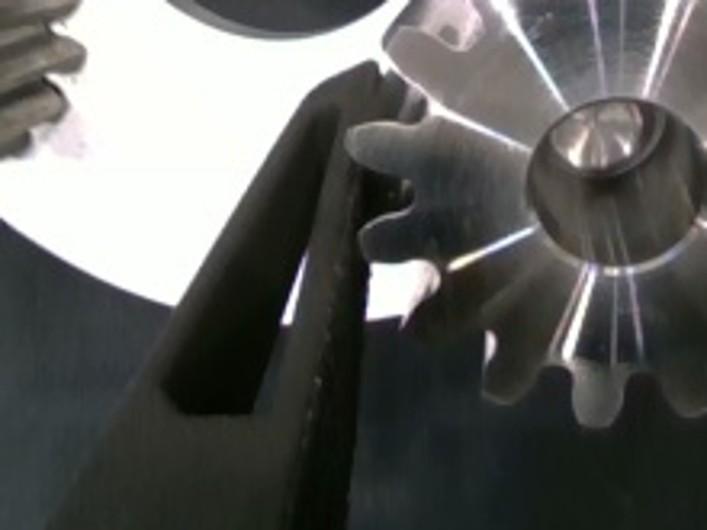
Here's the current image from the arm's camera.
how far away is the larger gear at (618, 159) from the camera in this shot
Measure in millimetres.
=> Looks like 98 millimetres.
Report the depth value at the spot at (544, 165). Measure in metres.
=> About 0.096 metres.
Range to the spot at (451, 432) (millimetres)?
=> Approximately 173 millimetres.
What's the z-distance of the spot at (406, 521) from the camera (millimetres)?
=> 180 millimetres from the camera.
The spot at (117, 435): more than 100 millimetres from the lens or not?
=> nope
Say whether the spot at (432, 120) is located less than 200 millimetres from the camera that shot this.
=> yep
